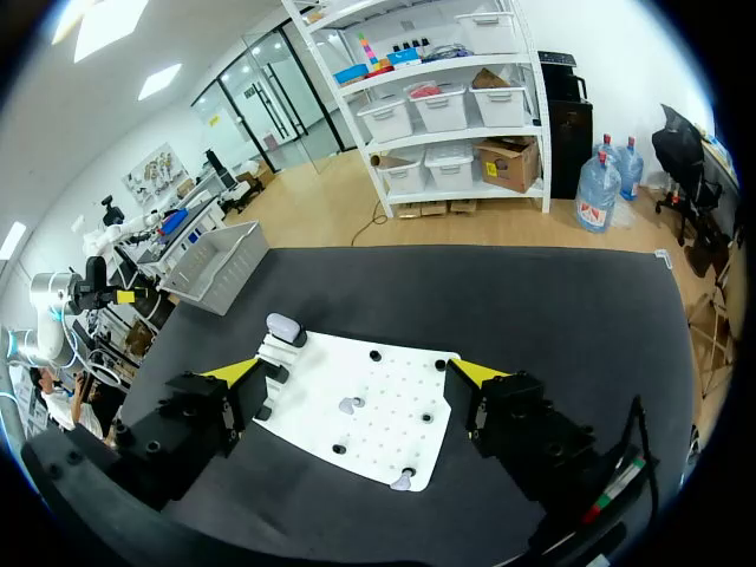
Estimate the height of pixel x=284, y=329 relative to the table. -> 53 millimetres
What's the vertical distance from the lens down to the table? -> 273 millimetres
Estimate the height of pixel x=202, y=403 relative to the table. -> 230 millimetres
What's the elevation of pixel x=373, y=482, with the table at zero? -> 0 millimetres
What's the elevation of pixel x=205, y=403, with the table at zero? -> 229 millimetres
